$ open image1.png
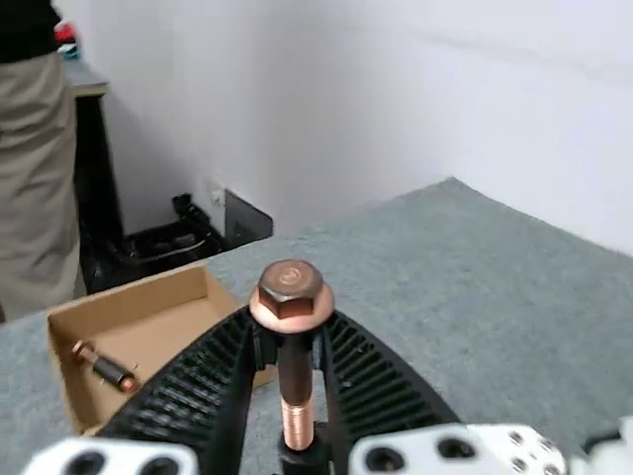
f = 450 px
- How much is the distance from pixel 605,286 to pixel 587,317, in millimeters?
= 65
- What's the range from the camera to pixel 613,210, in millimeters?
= 547
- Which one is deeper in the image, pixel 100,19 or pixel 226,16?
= pixel 100,19
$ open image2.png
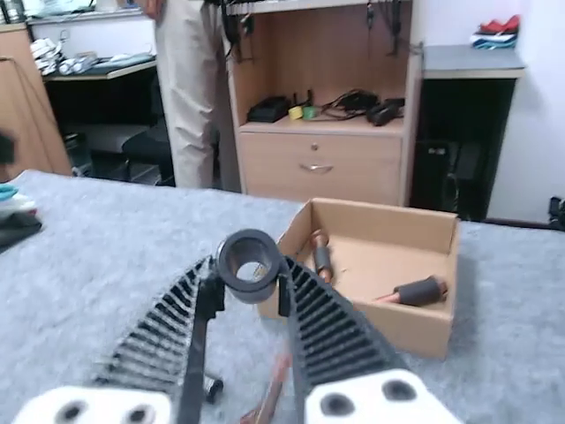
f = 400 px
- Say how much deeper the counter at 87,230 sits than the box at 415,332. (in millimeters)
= 206
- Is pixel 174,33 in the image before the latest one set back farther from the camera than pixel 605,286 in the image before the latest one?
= Yes.
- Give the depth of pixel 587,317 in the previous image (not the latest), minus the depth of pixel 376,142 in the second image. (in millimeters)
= -649
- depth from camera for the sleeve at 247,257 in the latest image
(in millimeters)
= 127
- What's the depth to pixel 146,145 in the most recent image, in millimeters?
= 1723
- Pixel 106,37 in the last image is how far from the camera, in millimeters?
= 2046
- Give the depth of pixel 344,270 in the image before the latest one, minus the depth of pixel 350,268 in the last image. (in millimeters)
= 157
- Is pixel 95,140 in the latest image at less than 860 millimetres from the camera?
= No.
